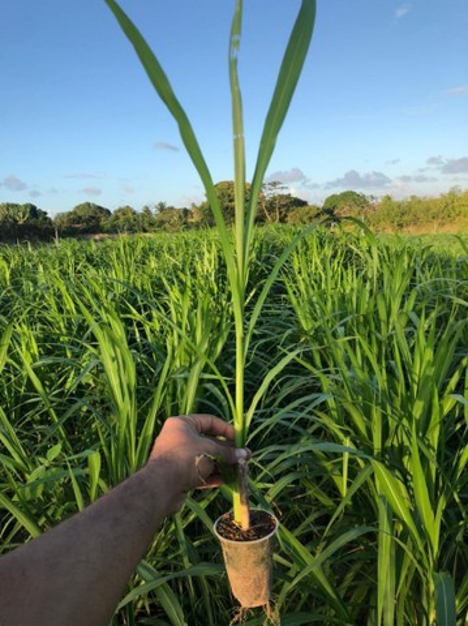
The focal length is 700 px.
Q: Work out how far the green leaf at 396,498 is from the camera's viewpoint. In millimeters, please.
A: Approximately 1060 millimeters.
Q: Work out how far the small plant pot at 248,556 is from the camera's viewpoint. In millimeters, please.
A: Approximately 855 millimeters.
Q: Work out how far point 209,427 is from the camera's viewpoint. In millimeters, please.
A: Approximately 1003 millimeters.
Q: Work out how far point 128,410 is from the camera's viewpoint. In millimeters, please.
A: Approximately 1252 millimeters.
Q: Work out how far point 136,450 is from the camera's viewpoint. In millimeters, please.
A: Approximately 1262 millimeters.
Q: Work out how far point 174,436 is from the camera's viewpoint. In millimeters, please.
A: Approximately 919 millimeters.
